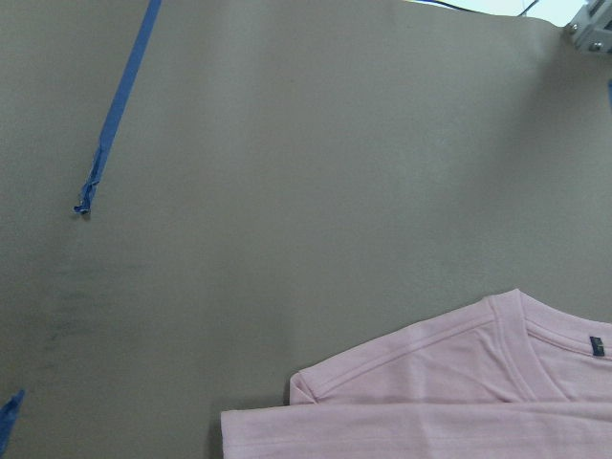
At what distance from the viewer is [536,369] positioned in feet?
0.90

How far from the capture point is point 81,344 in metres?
0.25

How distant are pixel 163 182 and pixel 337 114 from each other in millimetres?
139

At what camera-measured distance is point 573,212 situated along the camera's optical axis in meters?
0.33

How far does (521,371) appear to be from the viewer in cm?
27.2

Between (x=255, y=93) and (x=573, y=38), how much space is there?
29.4 cm

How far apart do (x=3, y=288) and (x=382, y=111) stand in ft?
0.92

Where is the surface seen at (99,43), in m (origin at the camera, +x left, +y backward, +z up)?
(0.159, -0.342, 0.145)

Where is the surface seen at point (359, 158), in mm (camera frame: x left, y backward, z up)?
(-39, -326, 54)

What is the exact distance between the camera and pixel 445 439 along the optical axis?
0.814ft

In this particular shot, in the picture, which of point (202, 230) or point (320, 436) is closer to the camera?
point (320, 436)

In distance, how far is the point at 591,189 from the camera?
0.34 meters

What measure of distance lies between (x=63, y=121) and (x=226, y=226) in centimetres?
13.8

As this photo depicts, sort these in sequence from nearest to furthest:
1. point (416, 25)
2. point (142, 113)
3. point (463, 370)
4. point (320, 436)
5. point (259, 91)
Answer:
point (320, 436), point (463, 370), point (142, 113), point (259, 91), point (416, 25)

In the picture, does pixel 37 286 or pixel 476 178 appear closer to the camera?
pixel 37 286

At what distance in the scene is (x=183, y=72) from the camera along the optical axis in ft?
1.11

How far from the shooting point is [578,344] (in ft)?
0.93

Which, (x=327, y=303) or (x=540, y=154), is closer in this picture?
(x=327, y=303)

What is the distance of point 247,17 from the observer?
0.37 meters

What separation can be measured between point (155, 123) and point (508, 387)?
29.0 cm

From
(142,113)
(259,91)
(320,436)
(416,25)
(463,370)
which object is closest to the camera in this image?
(320,436)

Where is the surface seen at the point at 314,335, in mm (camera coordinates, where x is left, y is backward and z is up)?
(-5, -267, -62)

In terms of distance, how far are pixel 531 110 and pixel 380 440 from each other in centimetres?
28.7
